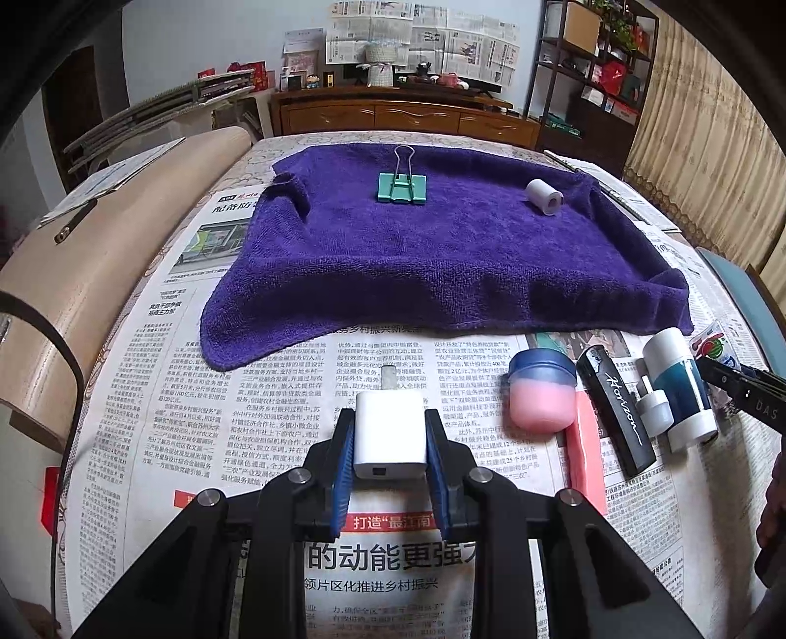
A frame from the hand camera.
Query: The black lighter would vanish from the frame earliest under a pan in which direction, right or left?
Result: left
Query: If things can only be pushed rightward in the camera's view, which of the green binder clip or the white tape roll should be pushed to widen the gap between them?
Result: the white tape roll
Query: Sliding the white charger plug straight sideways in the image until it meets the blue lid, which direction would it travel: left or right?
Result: right
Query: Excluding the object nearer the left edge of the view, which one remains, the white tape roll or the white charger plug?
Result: the white tape roll
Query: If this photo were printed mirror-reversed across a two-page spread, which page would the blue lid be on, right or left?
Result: left
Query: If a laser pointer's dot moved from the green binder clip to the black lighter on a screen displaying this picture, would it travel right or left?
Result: right
